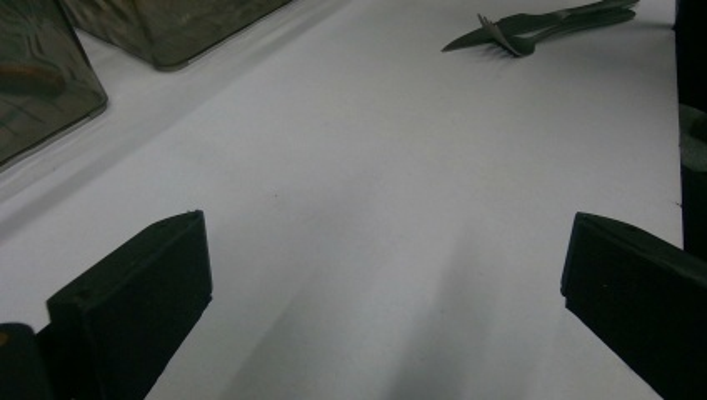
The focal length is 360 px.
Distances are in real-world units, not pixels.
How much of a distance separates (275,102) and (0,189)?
121mm

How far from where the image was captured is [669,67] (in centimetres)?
26.1

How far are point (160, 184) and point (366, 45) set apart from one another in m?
0.15

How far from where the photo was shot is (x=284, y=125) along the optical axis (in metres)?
0.18

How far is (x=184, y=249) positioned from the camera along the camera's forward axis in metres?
0.08

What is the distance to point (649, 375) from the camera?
0.06 m

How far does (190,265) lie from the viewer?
8.0 cm

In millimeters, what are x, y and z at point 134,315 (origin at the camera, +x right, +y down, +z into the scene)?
(-39, 21, 64)

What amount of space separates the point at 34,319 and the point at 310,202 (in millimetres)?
99

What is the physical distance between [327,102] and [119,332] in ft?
0.52

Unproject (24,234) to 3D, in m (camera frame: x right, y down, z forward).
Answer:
(-0.122, 0.013, 0.133)

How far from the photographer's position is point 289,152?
0.564 ft

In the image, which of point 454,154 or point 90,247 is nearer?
point 90,247

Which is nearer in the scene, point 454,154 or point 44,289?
point 44,289

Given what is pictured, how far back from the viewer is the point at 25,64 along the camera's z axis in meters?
0.14

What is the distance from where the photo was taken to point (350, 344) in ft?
0.40

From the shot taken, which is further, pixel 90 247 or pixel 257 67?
pixel 257 67

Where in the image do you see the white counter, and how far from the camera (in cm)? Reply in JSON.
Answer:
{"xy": [359, 167], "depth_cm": 17.1}
